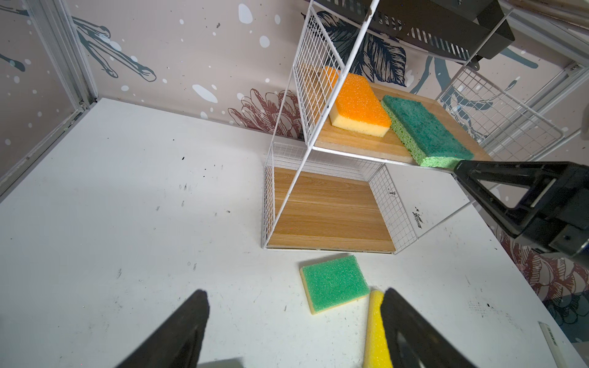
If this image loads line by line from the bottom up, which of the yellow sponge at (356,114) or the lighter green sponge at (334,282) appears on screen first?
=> The lighter green sponge.
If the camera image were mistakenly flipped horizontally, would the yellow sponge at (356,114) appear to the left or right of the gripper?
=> Left.
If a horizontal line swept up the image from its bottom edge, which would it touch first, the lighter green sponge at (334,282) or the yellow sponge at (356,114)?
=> The lighter green sponge.
